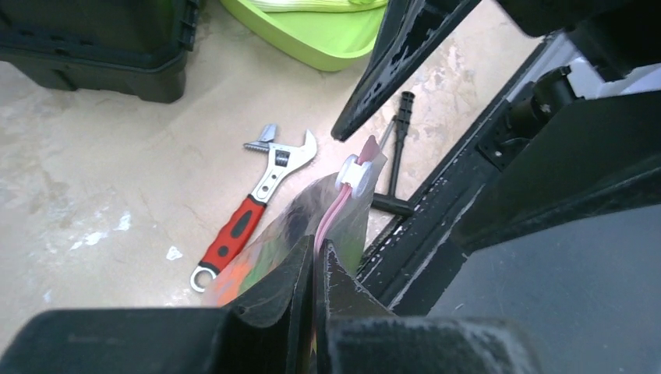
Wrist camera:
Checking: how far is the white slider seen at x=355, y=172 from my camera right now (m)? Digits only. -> 0.13
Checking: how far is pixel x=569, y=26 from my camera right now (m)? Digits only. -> 0.12
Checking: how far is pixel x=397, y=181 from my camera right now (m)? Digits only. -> 0.52
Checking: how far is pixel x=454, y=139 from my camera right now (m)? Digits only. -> 0.56
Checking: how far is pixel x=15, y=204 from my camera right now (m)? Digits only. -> 0.38
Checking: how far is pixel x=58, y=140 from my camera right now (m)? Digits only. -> 0.41
